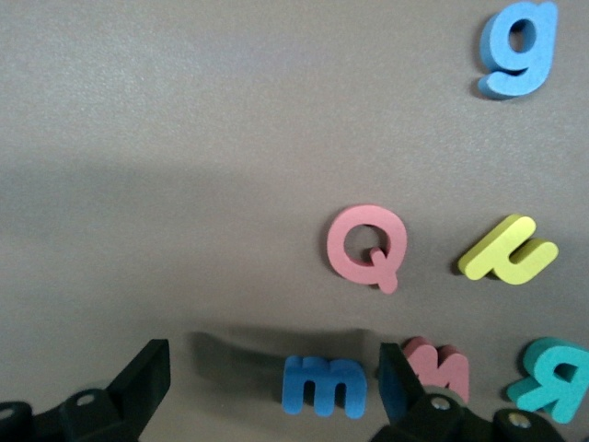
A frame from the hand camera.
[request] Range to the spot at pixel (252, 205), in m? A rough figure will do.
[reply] 0.15 m
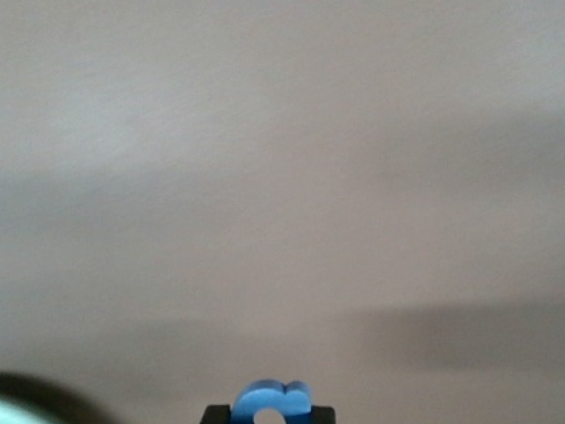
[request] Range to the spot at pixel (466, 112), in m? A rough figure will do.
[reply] 0.22 m
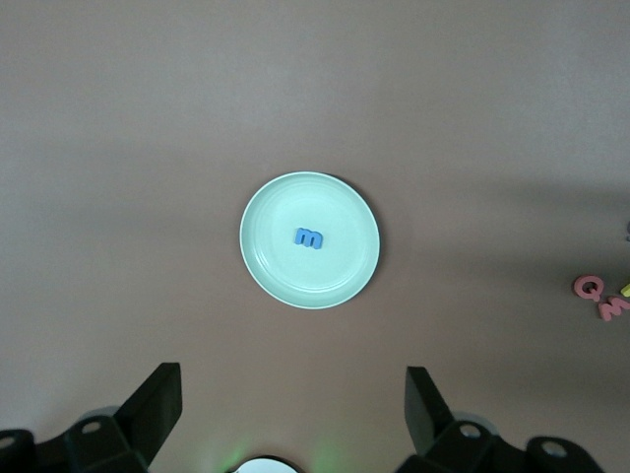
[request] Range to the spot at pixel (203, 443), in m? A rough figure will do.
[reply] 0.71 m
